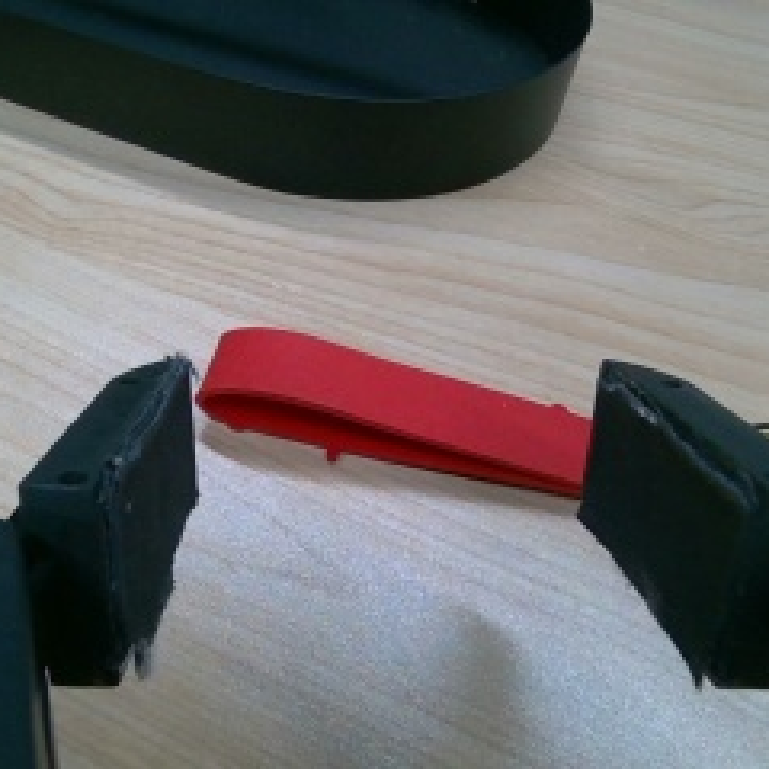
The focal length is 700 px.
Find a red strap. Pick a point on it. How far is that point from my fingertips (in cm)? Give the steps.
Where the fingertips would meet: pixel (390, 424), depth ≈ 11.2 cm
Red strap: pixel (296, 389), depth ≈ 13.2 cm
Ahead = object depth - fingertip depth = 13.2 - 11.2 = 2.0 cm
Right of the fingertips ≈ -1.6 cm
Down from the fingertips ≈ -0.6 cm
Total distance = √(ahead² + right² + down²) = √(2.0² + (-1.6)² + (-0.6)²) = 2.6 cm
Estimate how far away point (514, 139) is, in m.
0.199
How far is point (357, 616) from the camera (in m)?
0.120
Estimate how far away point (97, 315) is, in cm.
16.0
